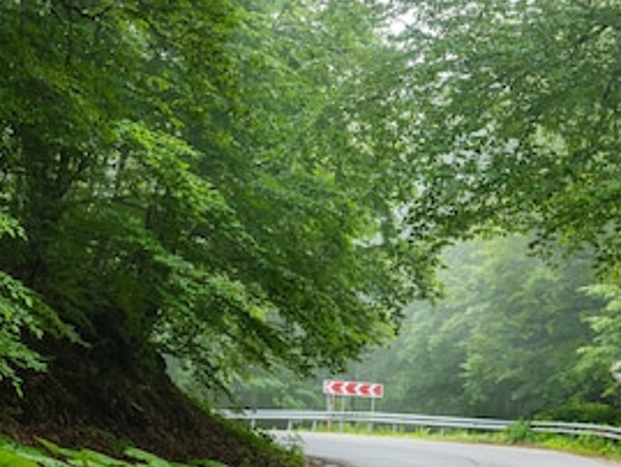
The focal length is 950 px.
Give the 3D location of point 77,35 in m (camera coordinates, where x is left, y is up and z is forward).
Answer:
(1.92, 1.65, 8.08)

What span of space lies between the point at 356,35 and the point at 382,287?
14.9 ft

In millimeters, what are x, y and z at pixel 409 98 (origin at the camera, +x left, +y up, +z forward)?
(-1473, 1993, 13832)

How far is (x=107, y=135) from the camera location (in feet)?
27.9

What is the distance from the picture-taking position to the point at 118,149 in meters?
10.8

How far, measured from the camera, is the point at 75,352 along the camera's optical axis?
1290cm

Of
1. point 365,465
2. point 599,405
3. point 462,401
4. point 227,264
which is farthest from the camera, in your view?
point 462,401

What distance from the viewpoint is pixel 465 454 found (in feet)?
79.9

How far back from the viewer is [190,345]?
14531 millimetres

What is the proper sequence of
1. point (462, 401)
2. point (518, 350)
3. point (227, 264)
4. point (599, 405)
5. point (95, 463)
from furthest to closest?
point (462, 401), point (518, 350), point (599, 405), point (227, 264), point (95, 463)

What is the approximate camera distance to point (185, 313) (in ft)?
37.7

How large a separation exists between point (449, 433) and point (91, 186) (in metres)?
28.4

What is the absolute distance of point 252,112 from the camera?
11771 millimetres

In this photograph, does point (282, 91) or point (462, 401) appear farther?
point (462, 401)

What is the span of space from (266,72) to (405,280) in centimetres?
613

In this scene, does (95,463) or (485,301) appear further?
(485,301)

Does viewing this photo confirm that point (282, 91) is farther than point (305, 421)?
No

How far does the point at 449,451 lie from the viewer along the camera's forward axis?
25904 millimetres

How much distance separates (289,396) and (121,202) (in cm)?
4951

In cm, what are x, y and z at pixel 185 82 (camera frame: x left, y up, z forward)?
(127, 157, 992)

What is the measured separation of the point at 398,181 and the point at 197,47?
215 inches

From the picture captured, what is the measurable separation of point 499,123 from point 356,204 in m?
2.41

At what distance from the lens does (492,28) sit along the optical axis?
530 inches
